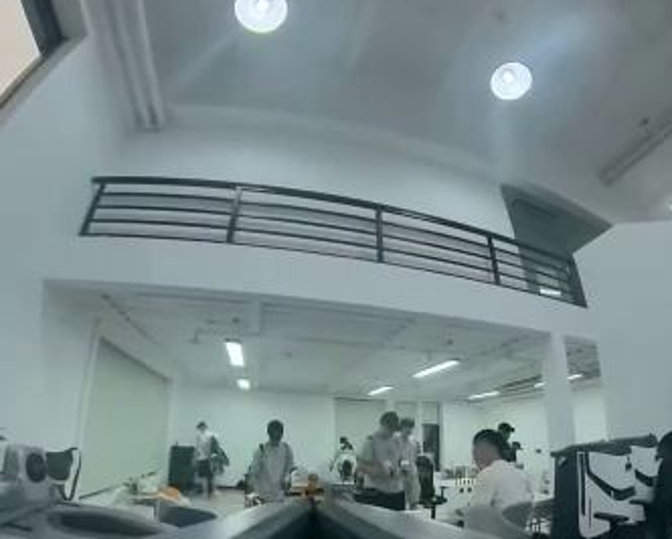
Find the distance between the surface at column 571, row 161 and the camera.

516 cm.

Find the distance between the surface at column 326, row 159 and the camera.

426 cm.

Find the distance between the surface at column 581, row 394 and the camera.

570 cm.

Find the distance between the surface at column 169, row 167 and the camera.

361 cm.

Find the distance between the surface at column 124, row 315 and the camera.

377 cm.

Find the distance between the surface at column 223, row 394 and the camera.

676 cm.

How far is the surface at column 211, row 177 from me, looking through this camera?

366 cm.

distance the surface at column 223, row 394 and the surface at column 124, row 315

388 cm.

